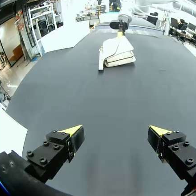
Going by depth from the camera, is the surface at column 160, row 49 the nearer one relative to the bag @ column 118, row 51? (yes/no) No
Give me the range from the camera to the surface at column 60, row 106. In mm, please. 311 millimetres
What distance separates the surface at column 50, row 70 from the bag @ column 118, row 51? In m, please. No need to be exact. 0.38 metres
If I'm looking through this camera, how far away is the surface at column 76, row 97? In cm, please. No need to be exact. 32 centimetres
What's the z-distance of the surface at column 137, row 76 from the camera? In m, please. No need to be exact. 0.34 metres
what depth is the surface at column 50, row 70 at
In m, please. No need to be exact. 0.47 metres
